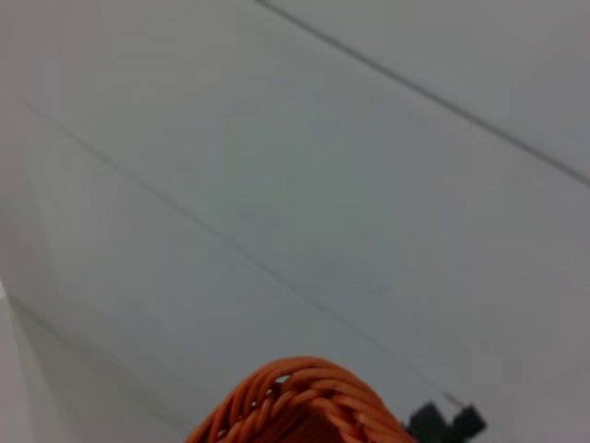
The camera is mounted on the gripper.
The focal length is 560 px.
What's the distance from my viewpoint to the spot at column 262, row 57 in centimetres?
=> 53.7 cm or so.
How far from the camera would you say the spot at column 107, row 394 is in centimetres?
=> The camera is 110.5 cm from the spot at column 107, row 394.
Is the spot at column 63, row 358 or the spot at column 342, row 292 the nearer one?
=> The spot at column 342, row 292 is nearer.
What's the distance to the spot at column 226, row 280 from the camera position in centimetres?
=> Looks like 76.3 cm.
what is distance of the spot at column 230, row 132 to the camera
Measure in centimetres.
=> It's about 60.9 cm away.
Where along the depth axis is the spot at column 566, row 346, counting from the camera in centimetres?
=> Close to 56.0 cm.
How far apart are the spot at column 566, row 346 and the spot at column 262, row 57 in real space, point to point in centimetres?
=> approx 41.2 cm
